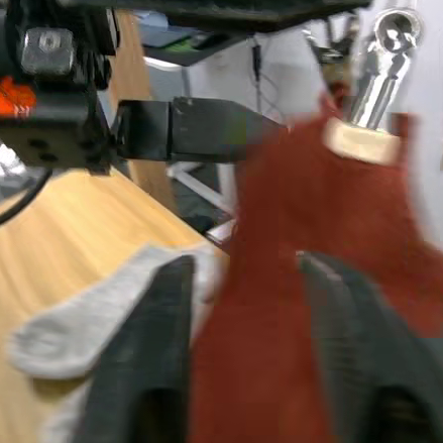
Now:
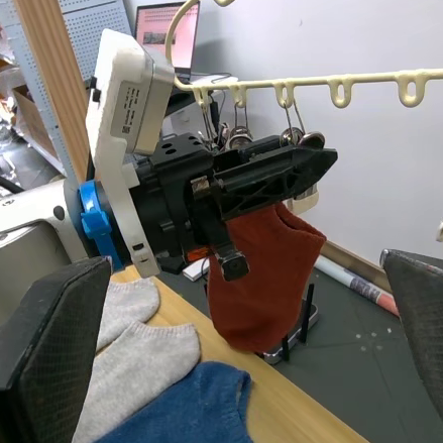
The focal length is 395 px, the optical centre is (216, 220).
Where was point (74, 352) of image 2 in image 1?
on the gripper
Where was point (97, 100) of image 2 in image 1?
out of view
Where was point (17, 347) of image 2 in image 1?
on the gripper
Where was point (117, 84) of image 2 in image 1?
out of view
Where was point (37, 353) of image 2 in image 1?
on the gripper
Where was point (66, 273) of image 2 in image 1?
on the gripper
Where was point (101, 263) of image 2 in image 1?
on the gripper
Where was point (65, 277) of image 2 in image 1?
on the gripper
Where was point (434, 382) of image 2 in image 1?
on the gripper
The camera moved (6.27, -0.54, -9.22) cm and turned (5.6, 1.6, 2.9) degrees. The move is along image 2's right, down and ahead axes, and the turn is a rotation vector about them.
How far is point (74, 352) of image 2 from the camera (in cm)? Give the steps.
Same point in image 1: it moves with the camera, so can't triangulate
Estimated depth ≈ 7.7 cm
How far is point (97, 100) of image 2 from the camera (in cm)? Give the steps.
Same point in image 1: out of view, so can't triangulate
Estimated depth ≈ 17.9 cm
